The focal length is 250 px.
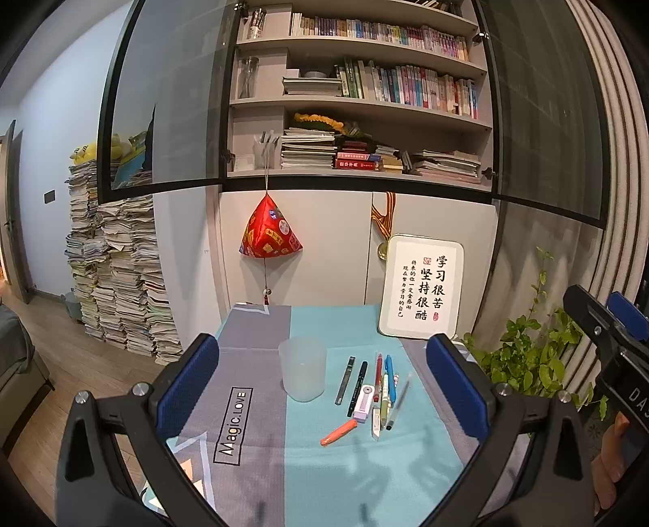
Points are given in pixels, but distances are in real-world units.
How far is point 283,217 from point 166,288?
1.794ft

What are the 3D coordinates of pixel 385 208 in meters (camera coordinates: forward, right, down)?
(0.801, 0.197, -0.186)

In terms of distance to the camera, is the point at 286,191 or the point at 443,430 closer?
the point at 443,430

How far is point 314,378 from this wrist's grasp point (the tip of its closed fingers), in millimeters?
275

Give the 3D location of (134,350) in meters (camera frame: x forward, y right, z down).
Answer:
(1.036, -1.088, 0.486)

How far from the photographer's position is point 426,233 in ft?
2.73

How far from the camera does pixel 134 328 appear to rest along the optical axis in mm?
992

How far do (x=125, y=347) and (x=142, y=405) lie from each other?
1.54 meters

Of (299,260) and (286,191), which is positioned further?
(299,260)

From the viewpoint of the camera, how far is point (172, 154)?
65.1 centimetres

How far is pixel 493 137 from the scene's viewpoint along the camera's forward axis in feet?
2.37

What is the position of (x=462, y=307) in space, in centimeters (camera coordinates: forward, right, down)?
(94.6, 58.6, 18.2)

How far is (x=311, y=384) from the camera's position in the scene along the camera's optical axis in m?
0.36

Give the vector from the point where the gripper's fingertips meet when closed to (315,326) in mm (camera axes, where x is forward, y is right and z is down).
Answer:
(464, -25, 116)

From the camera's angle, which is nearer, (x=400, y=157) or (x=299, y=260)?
(x=299, y=260)

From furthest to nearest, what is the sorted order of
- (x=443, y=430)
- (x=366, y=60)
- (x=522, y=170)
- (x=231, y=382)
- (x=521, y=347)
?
(x=366, y=60) → (x=522, y=170) → (x=521, y=347) → (x=231, y=382) → (x=443, y=430)

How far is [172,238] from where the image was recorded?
75.4cm

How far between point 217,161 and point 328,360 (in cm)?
70.4

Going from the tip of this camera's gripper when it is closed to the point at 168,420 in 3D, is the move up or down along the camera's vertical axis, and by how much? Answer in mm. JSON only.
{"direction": "down", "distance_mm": 17}

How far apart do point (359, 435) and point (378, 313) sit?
0.38 metres

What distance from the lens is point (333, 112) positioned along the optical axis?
0.84m

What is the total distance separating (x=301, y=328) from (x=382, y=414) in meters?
0.30

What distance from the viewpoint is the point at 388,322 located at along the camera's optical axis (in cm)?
55.9

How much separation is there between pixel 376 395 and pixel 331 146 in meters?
0.76

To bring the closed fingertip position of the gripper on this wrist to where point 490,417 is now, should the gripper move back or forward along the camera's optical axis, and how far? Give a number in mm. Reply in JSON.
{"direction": "back", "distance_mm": 74}

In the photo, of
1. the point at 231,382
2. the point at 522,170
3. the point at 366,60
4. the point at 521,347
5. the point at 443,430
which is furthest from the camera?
the point at 366,60

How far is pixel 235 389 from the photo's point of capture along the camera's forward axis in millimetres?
383
